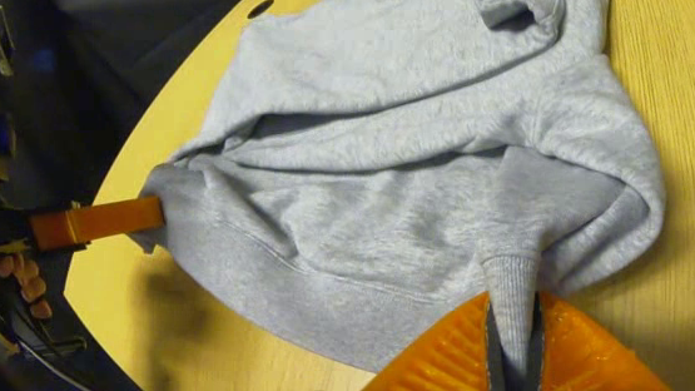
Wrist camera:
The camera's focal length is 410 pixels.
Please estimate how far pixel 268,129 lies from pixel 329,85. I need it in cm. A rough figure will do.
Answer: A string stretched from pixel 268,129 to pixel 329,85 would measure 7 centimeters.
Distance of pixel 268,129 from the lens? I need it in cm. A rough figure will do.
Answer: The depth of pixel 268,129 is 34 centimeters.
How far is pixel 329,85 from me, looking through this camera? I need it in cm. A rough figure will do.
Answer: Pixel 329,85 has a depth from the camera of 32 centimeters.
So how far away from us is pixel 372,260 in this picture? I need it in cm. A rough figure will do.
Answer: Pixel 372,260 sits 22 centimeters from the camera.
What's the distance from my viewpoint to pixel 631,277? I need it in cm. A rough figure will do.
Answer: Looking through the camera, pixel 631,277 is about 15 centimeters away.
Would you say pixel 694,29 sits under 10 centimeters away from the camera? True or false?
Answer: false
